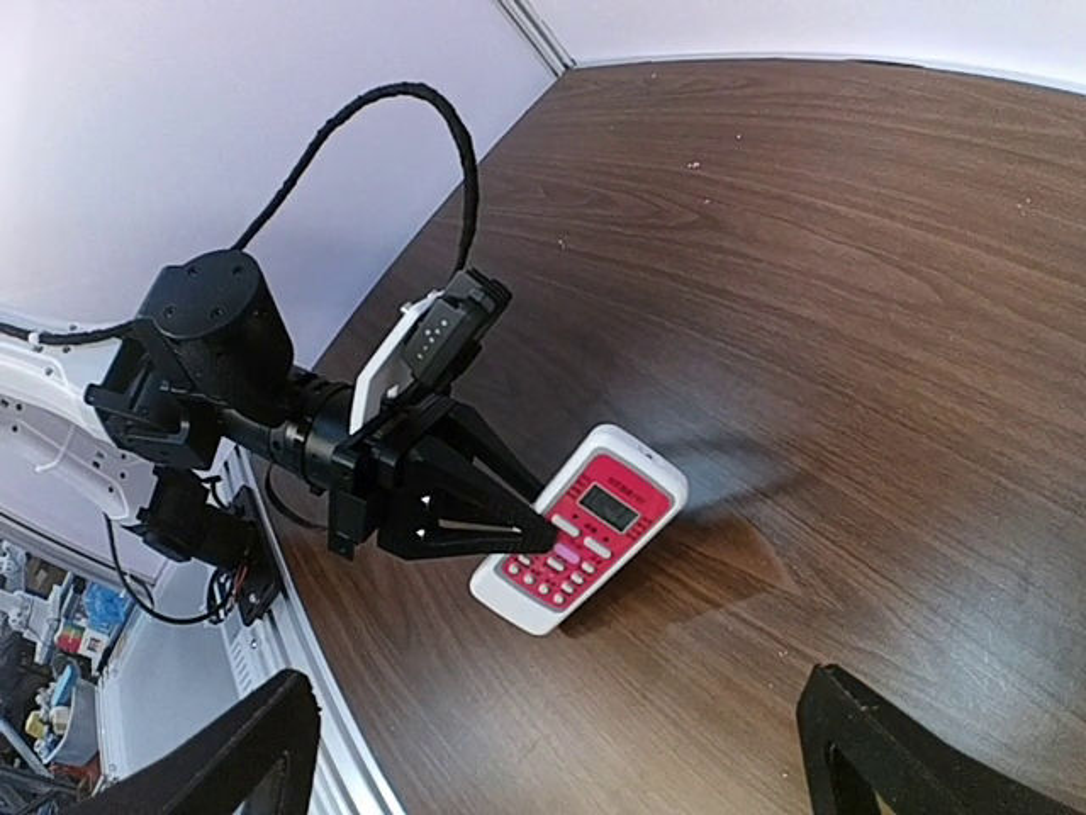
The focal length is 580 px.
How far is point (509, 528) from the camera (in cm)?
28.2
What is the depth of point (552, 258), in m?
0.510
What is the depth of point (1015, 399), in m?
0.230
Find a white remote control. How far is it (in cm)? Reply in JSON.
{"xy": [616, 493], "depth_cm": 26.0}
